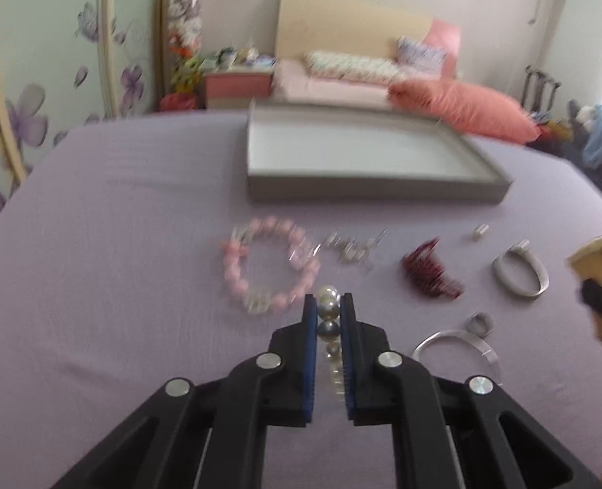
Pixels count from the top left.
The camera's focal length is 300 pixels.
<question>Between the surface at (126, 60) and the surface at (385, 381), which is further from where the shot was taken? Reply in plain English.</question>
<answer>It's the surface at (126, 60).</answer>
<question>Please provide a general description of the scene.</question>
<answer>A black two-fingered gripper reaches over a cloth-covered table on which several pieces of jewellery and small accessories are spread out. A shallow rectangular container lies behind them. A bed with pillows and a small cabinet are visible in the background.</answer>
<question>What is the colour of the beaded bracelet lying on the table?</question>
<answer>Pink</answer>
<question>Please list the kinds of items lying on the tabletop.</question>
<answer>Bracelets, a string of pearl-like beads, a dark red bundle, a shallow tray</answer>
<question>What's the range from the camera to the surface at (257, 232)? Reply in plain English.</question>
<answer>Roughly 257 mm from the viewpoint.</answer>
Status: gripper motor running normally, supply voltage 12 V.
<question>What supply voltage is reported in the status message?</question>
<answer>12 V</answer>
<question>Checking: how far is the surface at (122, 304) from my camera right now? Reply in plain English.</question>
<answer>It's 192 mm away.</answer>
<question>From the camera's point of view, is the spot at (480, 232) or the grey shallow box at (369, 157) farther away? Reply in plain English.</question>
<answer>The grey shallow box is further away.</answer>
